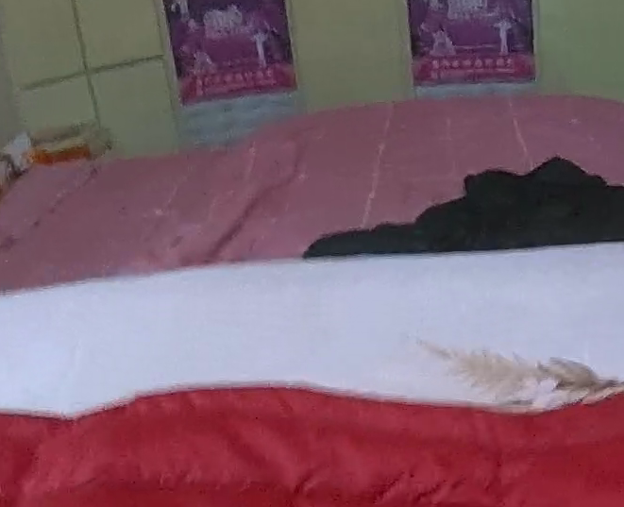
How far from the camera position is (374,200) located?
1159mm

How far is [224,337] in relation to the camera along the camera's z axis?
0.34 m

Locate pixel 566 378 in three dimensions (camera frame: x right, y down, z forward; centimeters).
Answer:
(10.6, 4.9, 27.7)

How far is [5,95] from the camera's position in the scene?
84.19 inches

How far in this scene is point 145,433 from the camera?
187 millimetres

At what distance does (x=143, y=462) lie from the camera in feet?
0.59

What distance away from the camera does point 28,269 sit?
4.020 ft

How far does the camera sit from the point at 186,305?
374 mm

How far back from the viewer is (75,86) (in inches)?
86.22

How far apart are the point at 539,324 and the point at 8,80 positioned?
88.00 inches

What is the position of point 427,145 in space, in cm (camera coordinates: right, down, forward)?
(22.3, -21.8, 138.5)

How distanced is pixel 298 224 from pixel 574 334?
0.79 metres

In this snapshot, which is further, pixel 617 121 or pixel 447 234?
pixel 617 121

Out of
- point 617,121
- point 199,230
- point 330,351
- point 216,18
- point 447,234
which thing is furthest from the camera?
point 216,18

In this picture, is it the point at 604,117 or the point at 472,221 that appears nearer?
the point at 472,221

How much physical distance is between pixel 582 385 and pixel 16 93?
230.5 centimetres

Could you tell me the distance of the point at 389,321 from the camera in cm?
33.6

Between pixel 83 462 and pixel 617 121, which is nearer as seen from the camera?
pixel 83 462

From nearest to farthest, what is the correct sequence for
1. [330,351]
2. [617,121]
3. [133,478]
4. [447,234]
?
[133,478], [330,351], [447,234], [617,121]

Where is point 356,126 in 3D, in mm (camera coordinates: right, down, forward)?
(94, -283, 1554)

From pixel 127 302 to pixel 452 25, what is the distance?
183.5cm

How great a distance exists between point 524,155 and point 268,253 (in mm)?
574

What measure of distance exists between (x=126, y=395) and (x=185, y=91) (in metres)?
1.98
